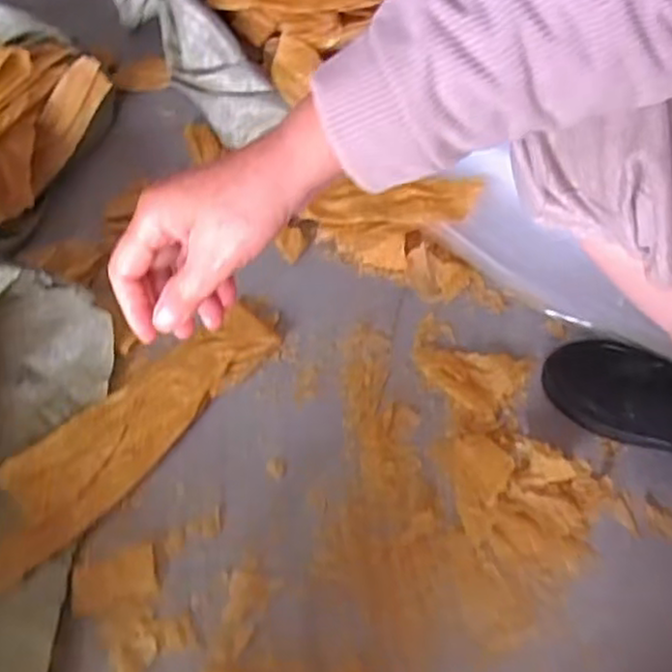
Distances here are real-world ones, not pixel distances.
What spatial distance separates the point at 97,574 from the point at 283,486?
183mm

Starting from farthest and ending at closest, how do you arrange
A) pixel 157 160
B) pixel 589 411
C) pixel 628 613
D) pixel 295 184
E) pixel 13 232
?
pixel 157 160, pixel 13 232, pixel 589 411, pixel 628 613, pixel 295 184

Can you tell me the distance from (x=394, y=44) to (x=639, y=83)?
0.393 feet

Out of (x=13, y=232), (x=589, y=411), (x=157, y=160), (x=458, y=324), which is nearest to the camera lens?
(x=589, y=411)

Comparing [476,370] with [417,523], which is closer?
[417,523]

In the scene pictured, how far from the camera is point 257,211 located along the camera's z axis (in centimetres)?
35.9

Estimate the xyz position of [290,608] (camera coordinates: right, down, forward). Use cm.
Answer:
(-3.9, 23.5, 67.3)

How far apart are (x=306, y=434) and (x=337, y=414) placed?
37 millimetres

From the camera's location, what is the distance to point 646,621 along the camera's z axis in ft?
2.086

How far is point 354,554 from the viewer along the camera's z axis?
2.247 ft

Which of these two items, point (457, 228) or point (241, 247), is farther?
point (457, 228)

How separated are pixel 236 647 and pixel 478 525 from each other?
0.235 metres

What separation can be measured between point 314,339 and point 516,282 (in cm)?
23.6

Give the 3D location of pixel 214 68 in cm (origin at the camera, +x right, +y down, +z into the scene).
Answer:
(-15.9, -35.2, 90.6)

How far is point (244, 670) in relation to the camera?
25.90 inches

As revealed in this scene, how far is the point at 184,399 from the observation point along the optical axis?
77.1cm

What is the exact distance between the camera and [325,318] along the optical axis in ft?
2.660

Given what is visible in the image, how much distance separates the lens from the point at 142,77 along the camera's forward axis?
3.503 feet

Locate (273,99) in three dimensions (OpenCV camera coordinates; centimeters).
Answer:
(-8.0, -30.5, 89.0)

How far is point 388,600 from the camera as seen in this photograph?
65.9 centimetres

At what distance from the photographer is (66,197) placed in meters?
0.982

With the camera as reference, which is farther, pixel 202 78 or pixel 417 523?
pixel 202 78

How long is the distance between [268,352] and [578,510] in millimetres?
347
